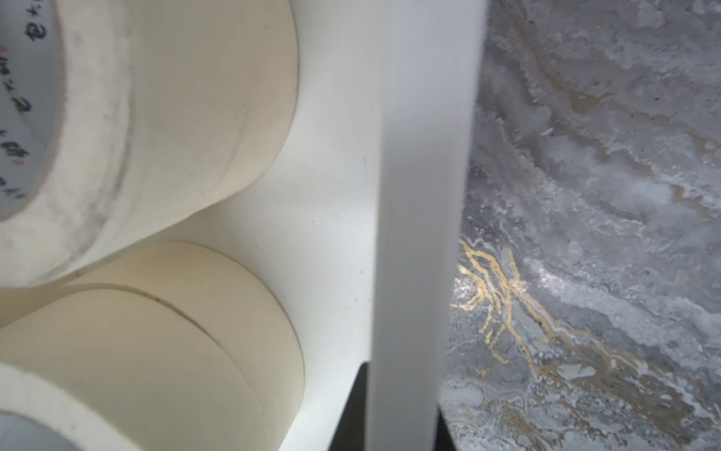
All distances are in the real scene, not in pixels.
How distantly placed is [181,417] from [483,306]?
121 millimetres

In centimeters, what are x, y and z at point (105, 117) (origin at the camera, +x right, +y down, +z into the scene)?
(-4.9, -2.0, 7.0)

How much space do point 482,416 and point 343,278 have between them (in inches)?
3.95

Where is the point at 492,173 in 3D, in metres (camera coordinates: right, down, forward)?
(0.056, -0.021, 0.137)

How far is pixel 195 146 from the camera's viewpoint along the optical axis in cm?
8.9

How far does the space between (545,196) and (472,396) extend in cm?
10.1

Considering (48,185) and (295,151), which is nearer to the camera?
(48,185)

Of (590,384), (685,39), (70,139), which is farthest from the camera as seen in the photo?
(590,384)

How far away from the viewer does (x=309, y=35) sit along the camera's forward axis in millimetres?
121

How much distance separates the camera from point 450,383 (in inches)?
6.91

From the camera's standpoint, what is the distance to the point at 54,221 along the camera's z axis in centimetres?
8.3

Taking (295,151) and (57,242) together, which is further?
(295,151)

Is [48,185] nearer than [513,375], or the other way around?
[48,185]

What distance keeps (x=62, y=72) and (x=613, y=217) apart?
175mm

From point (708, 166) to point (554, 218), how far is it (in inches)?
2.31

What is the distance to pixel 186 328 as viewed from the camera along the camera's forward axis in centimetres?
13.5

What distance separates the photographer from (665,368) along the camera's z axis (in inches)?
5.77

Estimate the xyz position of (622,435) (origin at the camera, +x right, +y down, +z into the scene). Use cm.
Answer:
(12.7, 9.4, 16.2)

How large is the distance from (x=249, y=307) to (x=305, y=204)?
47 mm

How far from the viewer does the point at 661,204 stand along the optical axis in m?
0.125

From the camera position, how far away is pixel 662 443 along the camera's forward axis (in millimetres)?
159

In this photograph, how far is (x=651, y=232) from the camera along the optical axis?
13.0cm

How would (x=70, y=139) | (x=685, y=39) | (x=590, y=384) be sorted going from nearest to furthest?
(x=70, y=139) < (x=685, y=39) < (x=590, y=384)
